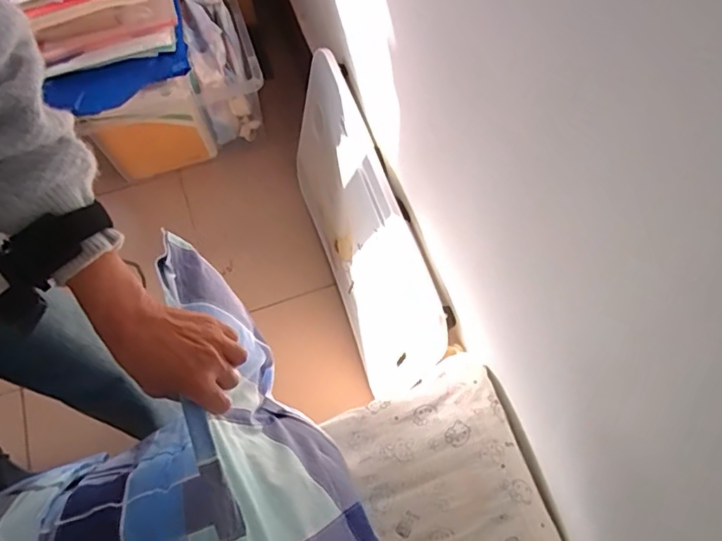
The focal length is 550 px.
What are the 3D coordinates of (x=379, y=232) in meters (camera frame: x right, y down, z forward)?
(0.029, -0.060, 0.872)

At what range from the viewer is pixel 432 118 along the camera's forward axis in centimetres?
65.7

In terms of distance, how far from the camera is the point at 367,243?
929 millimetres

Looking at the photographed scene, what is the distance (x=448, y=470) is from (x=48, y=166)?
47.4 cm

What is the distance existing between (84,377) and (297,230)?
0.621 m

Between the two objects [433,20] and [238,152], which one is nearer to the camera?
[433,20]

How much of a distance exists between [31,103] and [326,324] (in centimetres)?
82.3

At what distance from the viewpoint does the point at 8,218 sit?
14.82 inches

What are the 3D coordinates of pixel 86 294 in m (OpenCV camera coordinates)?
(-0.210, 0.018, 0.418)

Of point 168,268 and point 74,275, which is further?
point 168,268

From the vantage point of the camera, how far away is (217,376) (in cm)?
44.7

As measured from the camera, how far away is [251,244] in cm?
120.6

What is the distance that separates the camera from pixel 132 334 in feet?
1.388

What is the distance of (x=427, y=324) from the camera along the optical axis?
785mm

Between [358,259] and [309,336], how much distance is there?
234 mm

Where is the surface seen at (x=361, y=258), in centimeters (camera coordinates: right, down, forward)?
(0.2, -2.2, 98.0)

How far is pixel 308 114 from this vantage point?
1072 millimetres

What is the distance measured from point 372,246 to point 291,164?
435mm

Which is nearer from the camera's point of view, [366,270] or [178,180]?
[366,270]

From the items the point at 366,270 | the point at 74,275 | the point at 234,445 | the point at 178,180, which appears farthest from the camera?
the point at 178,180

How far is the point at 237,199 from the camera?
1.235 meters

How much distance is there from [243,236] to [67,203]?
2.692 ft

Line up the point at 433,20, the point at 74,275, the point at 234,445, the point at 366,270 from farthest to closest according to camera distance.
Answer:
the point at 366,270
the point at 433,20
the point at 234,445
the point at 74,275
